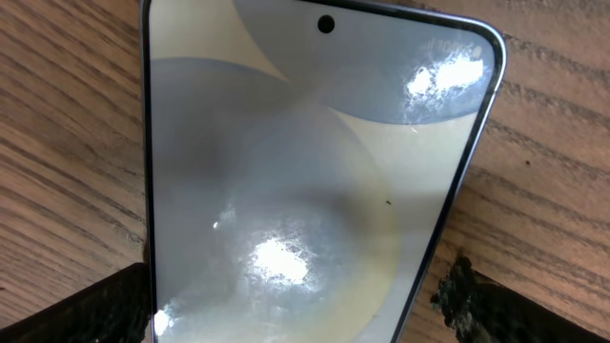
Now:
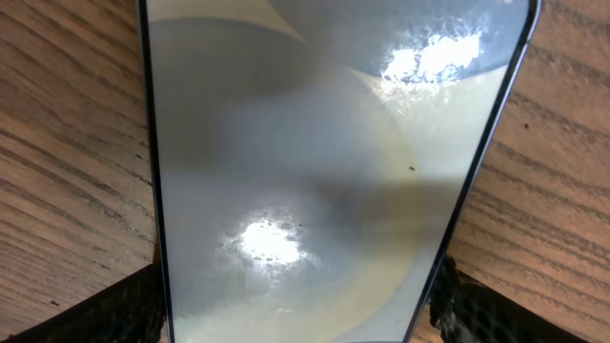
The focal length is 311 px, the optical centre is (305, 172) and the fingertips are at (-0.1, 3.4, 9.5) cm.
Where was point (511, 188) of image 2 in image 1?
[515, 221]
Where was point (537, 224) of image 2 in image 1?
[542, 256]
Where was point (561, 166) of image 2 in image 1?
[564, 201]
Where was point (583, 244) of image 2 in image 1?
[591, 277]
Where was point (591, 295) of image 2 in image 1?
[602, 329]
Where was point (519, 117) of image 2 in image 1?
[521, 155]
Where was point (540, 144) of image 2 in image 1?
[542, 180]
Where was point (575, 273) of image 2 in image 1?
[584, 306]
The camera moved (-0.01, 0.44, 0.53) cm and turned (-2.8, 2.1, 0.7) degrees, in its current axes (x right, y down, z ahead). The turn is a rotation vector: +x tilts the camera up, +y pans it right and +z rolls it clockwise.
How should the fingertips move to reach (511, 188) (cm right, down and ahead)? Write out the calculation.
In image 1: (515, 221)
Lens distortion: small
With the camera's turn undone = (515, 221) rotated by (2.8, -2.1, -0.7) degrees = (498, 202)
Shift in y = 202 - 188 = 14 px
Pixels from centre = 202 - 172 = 30 px
Depth = (focal length * move down - pixels from centre * move ahead) / shift = (311 * 0.44 - 30 * 0.53) / 14 = (136.84 - 15.9) / 14 = 120.94 / 14 = 8.6 cm
Right of the camera = (x - centre x) * depth / focal length = (511 - 305) * 8.6 / 311 = 5.7 cm
Down from the camera = (y - centre y) * depth / focal length = (188 - 172) * 8.6 / 311 = 0.4 cm
From the fingertips = (right, down, depth) - fingertips = (5.7, 0.4, 8.6) - (-0.1, 3.4, 9.5) = (5.8, -3.0, -0.9) cm
Is that point where the fingertips would close? no
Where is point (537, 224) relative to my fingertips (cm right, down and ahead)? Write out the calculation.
In image 1: (542, 256)
Lens distortion: small
With the camera's turn undone = (542, 256) rotated by (2.8, -2.1, -0.7) degrees = (523, 235)
Shift in x = 523 - 537 = -14 px
Pixels from centre = 523 - 305 = 218 px
Depth = (focal length * move right - pixels from centre * move ahead) / shift = (311 * (-0.01) - 218 * 0.53) / (-14) = (-3.11 - 115.54) / (-14) = -118.65 / (-14) = 8.5 cm
Right of the camera = (x - centre x) * depth / focal length = (537 - 305) * 8.5 / 311 = 6.3 cm
Down from the camera = (y - centre y) * depth / focal length = (224 - 172) * 8.5 / 311 = 1.4 cm
From the fingertips = (right, down, depth) - fingertips = (6.3, 1.4, 8.5) - (-0.1, 3.4, 9.5) = (6.4, -2.0, -1.0) cm
Is that point where the fingertips would close? no
